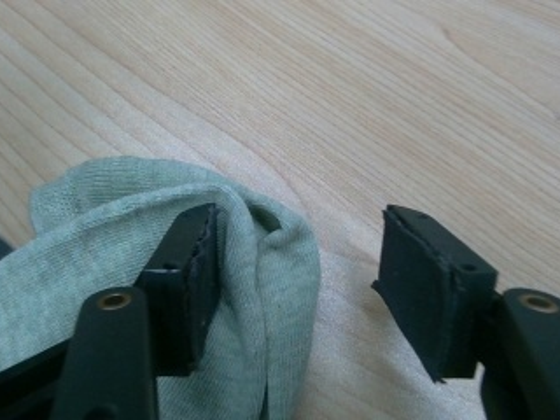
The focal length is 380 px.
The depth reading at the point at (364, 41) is sixteen centimetres.
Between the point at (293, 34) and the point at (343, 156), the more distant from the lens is the point at (293, 34).
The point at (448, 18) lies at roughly seventeen centimetres from the camera.
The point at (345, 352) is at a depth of eleven centimetres.
